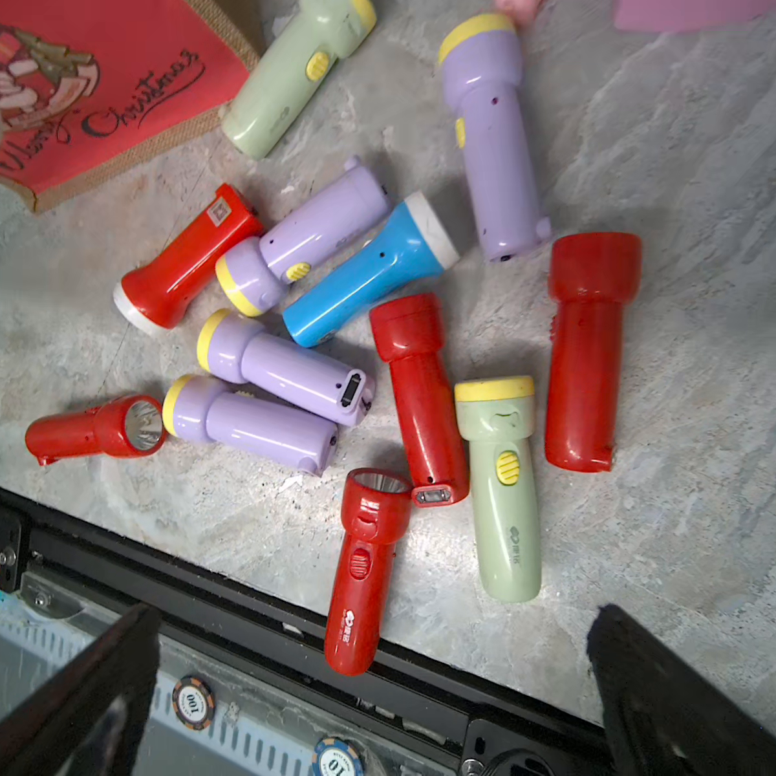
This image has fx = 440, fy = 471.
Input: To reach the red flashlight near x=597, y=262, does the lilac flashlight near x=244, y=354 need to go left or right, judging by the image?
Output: right
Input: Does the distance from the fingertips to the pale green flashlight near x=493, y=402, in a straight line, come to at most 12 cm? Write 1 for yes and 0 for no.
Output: 0
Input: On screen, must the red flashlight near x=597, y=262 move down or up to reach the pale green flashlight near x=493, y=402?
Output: down
